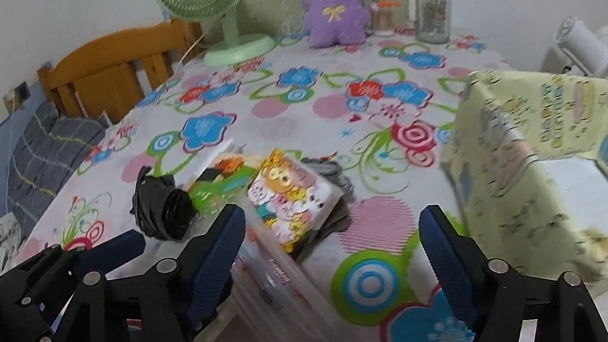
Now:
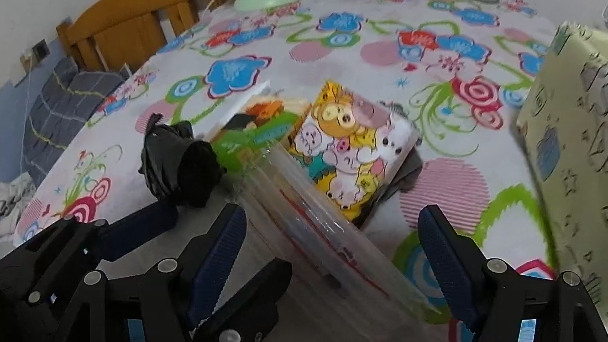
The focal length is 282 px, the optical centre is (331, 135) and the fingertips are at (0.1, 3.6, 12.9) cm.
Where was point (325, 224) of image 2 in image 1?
[270, 255]
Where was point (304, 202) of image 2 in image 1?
[256, 235]
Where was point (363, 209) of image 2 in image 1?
[295, 246]
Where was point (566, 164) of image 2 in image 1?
[475, 192]
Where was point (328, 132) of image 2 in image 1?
[272, 187]
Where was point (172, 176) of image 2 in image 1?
[157, 215]
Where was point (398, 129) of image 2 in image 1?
[321, 189]
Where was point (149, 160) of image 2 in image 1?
[139, 202]
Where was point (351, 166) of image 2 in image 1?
[286, 214]
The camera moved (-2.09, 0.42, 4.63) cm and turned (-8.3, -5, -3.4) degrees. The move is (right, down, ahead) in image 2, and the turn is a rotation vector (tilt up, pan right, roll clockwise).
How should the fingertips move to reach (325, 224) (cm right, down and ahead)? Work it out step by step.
Match in image 1: (270, 255)
Lens distortion: too large to triangulate
Depth ≈ 10.6 cm
Right of the camera ≈ -0.2 cm
Down from the camera ≈ 3.5 cm
From the fingertips = (right, down, depth) - fingertips = (-0.2, 3.5, 10.6) - (0.1, 3.6, 12.9) = (-0.3, -0.1, -2.3) cm
If I closed now, would that point be between the fingertips? yes
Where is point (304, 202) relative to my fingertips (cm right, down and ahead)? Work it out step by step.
Match in image 1: (256, 235)
Lens distortion: too large to triangulate
Depth ≈ 11.1 cm
Right of the camera = (x - centre x) × depth / focal length = (304 - 331) × 11.1 / 282 = -1.1 cm
Down from the camera = (y - centre y) × depth / focal length = (202 - 135) × 11.1 / 282 = 2.6 cm
From the fingertips = (right, down, depth) - fingertips = (-1.1, 2.6, 11.1) - (0.1, 3.6, 12.9) = (-1.2, -1.0, -1.8) cm
If I closed now, would that point be between the fingertips? maybe
